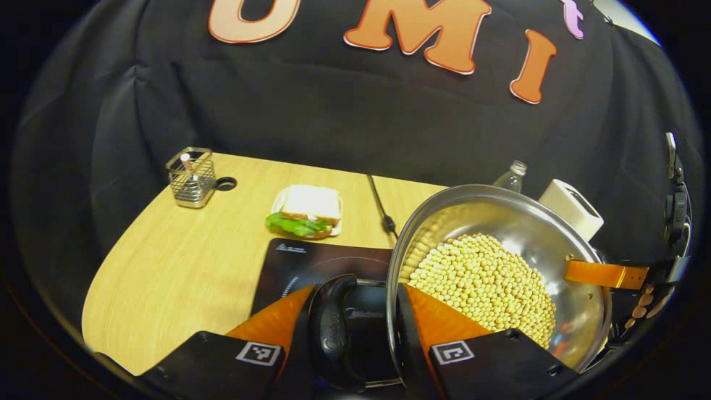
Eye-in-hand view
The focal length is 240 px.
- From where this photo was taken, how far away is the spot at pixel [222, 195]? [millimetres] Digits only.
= 470
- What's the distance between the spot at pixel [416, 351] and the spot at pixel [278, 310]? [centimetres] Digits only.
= 7
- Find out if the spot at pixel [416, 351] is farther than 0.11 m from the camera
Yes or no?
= No.
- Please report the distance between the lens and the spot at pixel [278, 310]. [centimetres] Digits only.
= 11
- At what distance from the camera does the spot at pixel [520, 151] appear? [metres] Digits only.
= 0.56
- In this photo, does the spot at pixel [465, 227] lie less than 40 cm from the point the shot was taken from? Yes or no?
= Yes.
